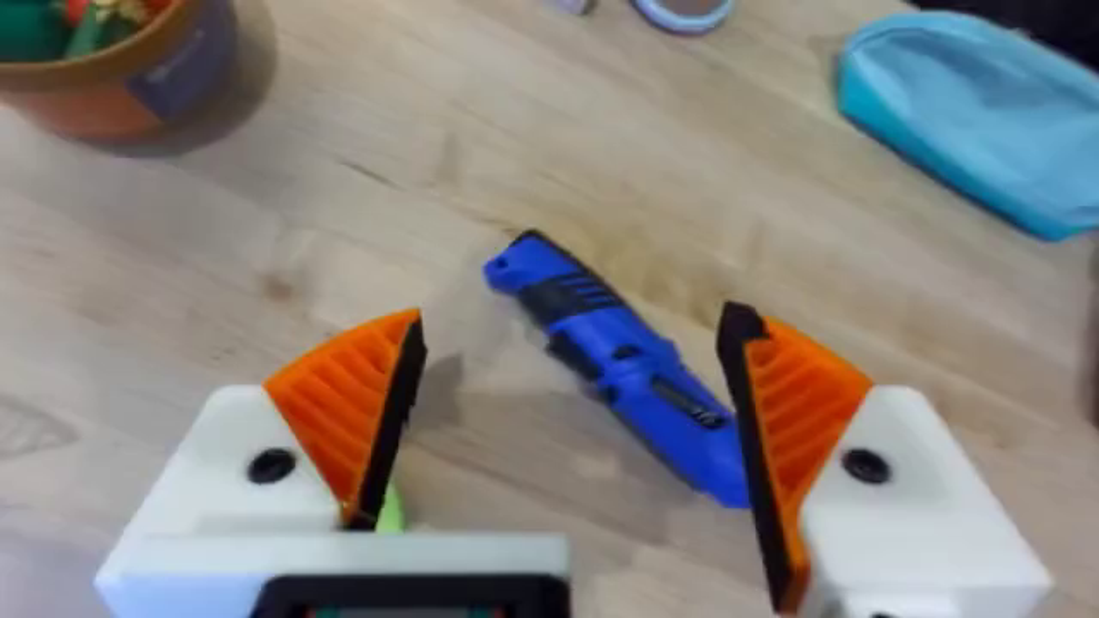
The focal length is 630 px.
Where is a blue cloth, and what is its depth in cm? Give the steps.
Location: (967, 95)
Endpoints: (945, 182), (1026, 38)
Size in pixels = sqrt((1026 - 945)**2 + (182 - 38)**2) = 165 px
True size ~ 10.5 cm
Depth = focal length * true size / size in pixels = 630 * 10.5 / 165 = 40.1 cm
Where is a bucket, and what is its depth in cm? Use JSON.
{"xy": [112, 95], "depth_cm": 28.2}
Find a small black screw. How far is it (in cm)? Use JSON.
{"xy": [272, 464], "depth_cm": 12.0}
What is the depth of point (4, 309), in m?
0.32
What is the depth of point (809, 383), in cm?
14.4
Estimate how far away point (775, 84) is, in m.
0.45
